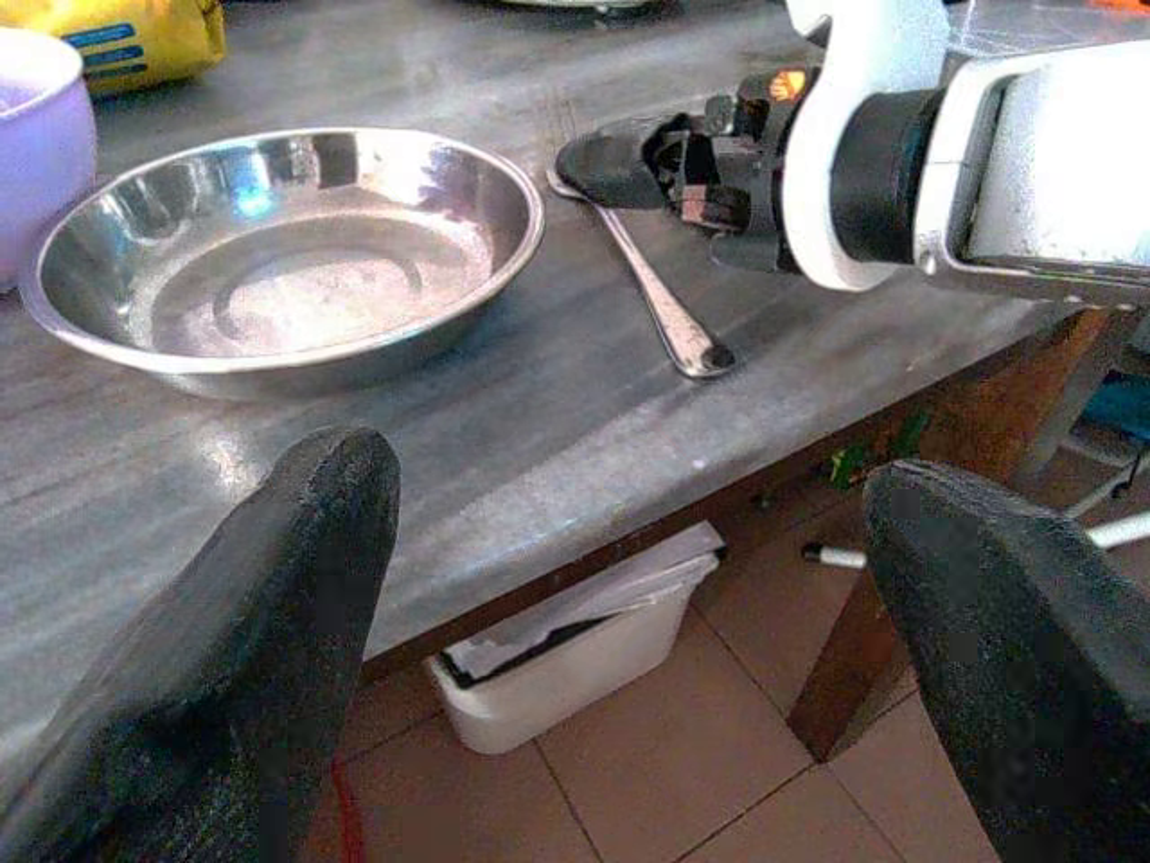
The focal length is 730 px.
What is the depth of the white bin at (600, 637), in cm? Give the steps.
Actual span: about 28.7 cm
Endpoints: (448, 713), (694, 591)
Span in pixels = sqrt((694 - 448)^2 + (713 - 591)^2) = 275 px
Distance = focal length * actual span / span in pixels = 730 * 28.7 / 275 = 76.2 cm
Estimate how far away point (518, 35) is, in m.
0.489
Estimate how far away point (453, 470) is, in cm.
20.0
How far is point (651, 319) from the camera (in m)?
0.249
